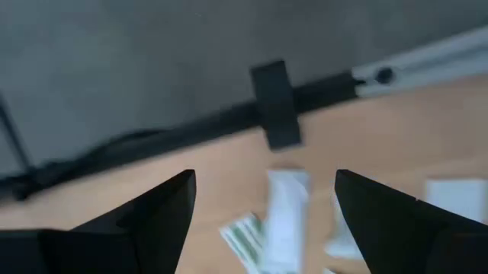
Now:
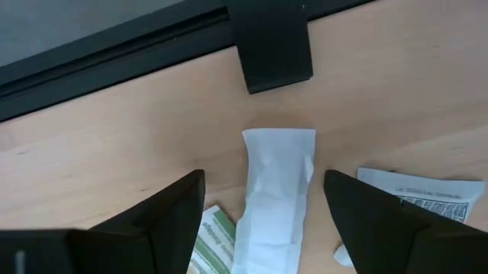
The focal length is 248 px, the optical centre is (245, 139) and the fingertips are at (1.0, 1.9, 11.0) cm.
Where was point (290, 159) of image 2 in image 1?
[293, 187]
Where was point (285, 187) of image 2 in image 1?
[291, 203]
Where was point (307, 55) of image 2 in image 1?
[298, 134]
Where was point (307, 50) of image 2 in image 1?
[298, 131]
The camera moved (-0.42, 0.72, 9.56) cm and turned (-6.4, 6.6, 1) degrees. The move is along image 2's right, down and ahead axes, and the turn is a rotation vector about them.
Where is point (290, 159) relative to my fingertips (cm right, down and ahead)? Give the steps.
Same point in image 1: (293, 187)
Lens distortion: small
With the camera's turn undone = (293, 187) rotated by (6.4, -6.6, -1) degrees = (264, 158)
Shift in x = 264 - 290 = -26 px
Pixels from centre = 264 - 245 = 19 px
Depth = (focal length * move right - pixels from centre * move ahead) / shift = (248 * (-0.42) - 19 * 9.56) / (-26) = (-104.16 - 181.64) / (-26) = -285.8 / (-26) = 11.0 cm
Right of the camera = (x - centre x) * depth / focal length = (290 - 245) * 11.0 / 248 = 2.0 cm
Down from the camera = (y - centre y) * depth / focal length = (159 - 139) * 11.0 / 248 = 0.9 cm
From the fingertips = (right, down, depth) - fingertips = (2.0, 0.9, 11.0) - (1.0, 1.9, 11.0) = (1.0, -1.0, 0.0) cm
Between the fingers? yes
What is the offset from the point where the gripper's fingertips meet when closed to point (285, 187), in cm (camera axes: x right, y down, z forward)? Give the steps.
Same point in image 1: (291, 203)
Lens distortion: small
With the camera's turn undone = (291, 203) rotated by (6.4, -6.6, -1) degrees = (262, 173)
Shift in x = 262 - 285 = -23 px
Pixels from centre = 262 - 245 = 17 px
Depth = (focal length * move right - pixels from centre * move ahead) / shift = (248 * (-0.42) - 17 * 9.56) / (-23) = (-104.16 - 162.52) / (-23) = -266.68 / (-23) = 11.6 cm
Right of the camera = (x - centre x) * depth / focal length = (285 - 245) * 11.6 / 248 = 1.9 cm
Down from the camera = (y - centre y) * depth / focal length = (187 - 139) * 11.6 / 248 = 2.2 cm
From the fingertips = (right, down, depth) - fingertips = (1.9, 2.2, 11.6) - (1.0, 1.9, 11.0) = (0.9, 0.3, 0.6) cm
Between the fingers? yes
